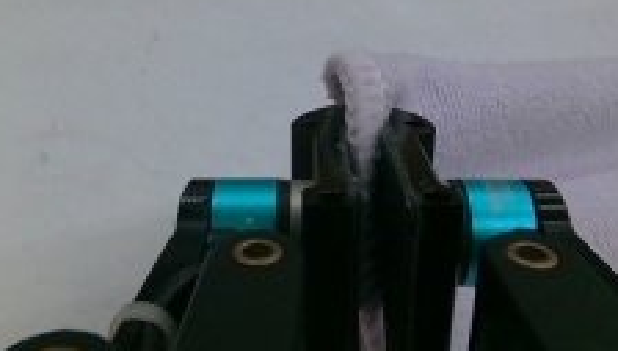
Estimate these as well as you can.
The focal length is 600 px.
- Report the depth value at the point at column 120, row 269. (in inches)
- 6.2 inches
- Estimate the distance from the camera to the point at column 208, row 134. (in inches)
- 7.5 inches
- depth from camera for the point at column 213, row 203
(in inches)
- 3.3 inches
